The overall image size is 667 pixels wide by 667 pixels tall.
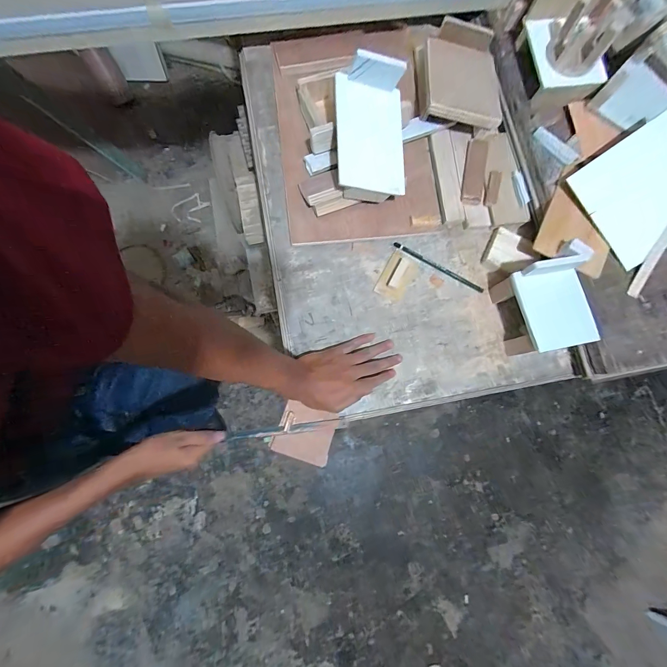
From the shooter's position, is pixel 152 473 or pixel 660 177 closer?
pixel 152 473

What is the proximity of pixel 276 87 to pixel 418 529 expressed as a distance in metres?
1.402

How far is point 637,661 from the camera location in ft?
3.728

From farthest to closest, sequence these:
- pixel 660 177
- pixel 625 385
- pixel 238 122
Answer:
pixel 625 385
pixel 238 122
pixel 660 177

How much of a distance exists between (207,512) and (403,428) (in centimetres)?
81.6

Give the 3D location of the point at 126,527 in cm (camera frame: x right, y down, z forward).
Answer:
(-77.7, 72.8, 116.3)

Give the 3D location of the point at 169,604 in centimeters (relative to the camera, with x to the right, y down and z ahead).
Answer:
(-59.0, 97.7, 111.5)

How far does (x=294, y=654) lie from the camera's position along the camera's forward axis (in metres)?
1.097

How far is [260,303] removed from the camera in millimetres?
1218

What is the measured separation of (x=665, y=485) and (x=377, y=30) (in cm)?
178.1

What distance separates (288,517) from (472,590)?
732 millimetres

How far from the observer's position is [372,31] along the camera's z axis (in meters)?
0.547

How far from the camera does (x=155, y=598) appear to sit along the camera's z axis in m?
1.114

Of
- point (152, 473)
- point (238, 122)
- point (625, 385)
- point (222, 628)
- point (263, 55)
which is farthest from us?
point (625, 385)

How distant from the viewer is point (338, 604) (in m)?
1.125

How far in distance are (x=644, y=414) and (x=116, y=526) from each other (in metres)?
2.137

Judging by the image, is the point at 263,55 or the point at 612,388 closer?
the point at 263,55

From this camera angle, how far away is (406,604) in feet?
3.716

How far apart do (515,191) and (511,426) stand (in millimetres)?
1047

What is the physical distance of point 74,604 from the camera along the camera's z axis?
1127mm

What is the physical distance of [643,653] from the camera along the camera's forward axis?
1.136 m

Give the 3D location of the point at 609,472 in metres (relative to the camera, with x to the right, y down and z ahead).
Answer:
(1.101, 0.553, 1.234)
